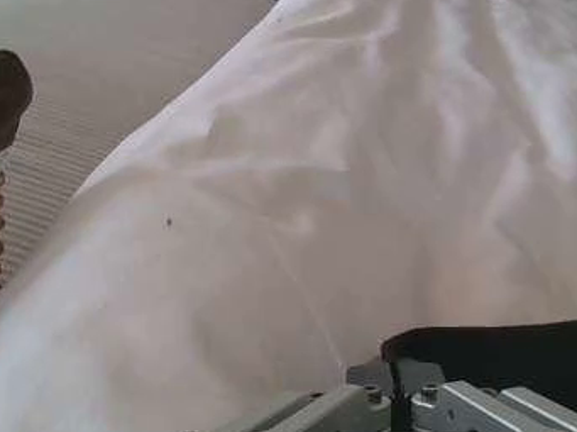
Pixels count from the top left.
In this photo, of the spot at pixel column 219, row 34 and the spot at pixel column 192, row 254, the more distant one is the spot at pixel column 219, row 34.
The depth of the spot at pixel column 337, row 310 is 0.243 m.
From where the picture was taken, the spot at pixel column 505, row 241 is about 0.360 m away.
The estimated depth of the spot at pixel column 484, row 334 from the camera is 0.234 m.
Relative to the camera, the spot at pixel column 83, row 283 sits at a depth of 0.208 m.
The estimated depth of the spot at pixel column 283, row 299 from the camera is 0.232 m.
